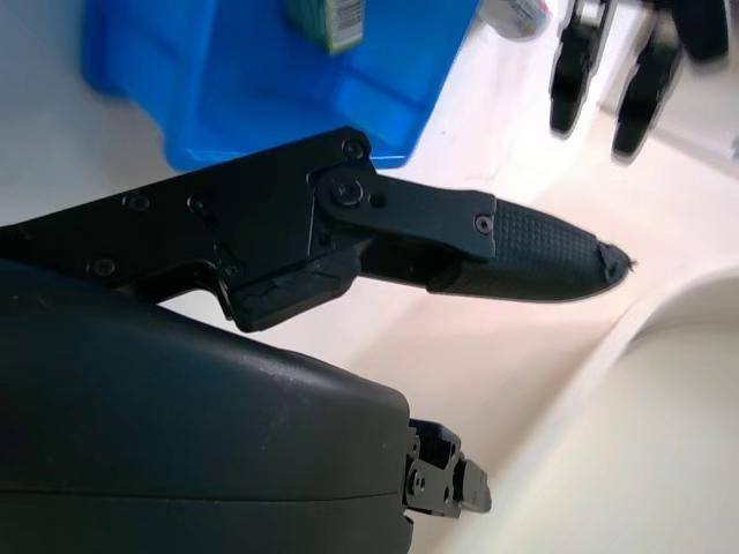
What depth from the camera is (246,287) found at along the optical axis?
0.075 meters

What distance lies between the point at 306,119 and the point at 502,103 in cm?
32.1

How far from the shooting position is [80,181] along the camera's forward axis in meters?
0.216

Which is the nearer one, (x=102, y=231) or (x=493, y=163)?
(x=102, y=231)

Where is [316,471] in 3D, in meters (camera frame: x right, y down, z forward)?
(-0.010, 0.031, 0.073)

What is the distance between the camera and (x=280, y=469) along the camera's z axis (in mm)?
67

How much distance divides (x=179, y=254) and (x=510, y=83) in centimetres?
51.1

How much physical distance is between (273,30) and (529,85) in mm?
390

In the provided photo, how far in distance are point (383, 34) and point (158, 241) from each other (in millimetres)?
249

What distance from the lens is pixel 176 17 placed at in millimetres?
147

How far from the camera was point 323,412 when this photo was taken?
0.243ft

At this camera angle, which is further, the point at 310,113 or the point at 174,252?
the point at 310,113

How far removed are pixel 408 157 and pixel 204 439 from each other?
0.249 metres

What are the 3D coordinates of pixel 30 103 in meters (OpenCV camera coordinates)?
(-0.141, -0.071, 0.182)

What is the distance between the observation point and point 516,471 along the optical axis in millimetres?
667

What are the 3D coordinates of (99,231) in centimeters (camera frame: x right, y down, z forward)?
(-4.3, -0.7, 7.0)

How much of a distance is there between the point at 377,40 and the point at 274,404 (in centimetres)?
26.7

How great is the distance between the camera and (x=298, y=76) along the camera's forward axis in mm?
274

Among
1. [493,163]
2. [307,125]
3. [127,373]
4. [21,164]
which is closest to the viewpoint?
[127,373]

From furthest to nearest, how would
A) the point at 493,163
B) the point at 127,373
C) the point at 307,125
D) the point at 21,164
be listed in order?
the point at 493,163, the point at 307,125, the point at 21,164, the point at 127,373

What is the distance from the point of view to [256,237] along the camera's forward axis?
77 mm

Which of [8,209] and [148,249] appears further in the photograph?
[8,209]

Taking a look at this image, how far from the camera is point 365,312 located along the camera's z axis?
1.927ft
